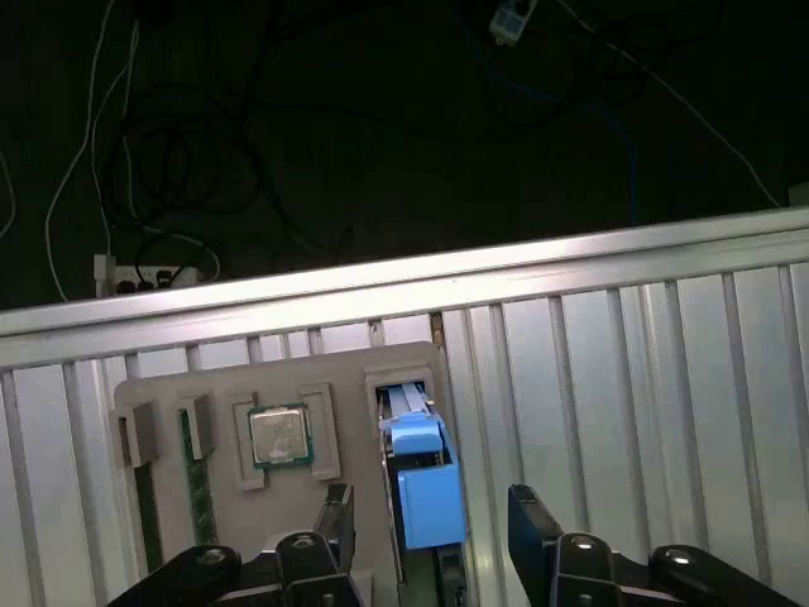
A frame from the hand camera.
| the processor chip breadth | 1.4 inches. |
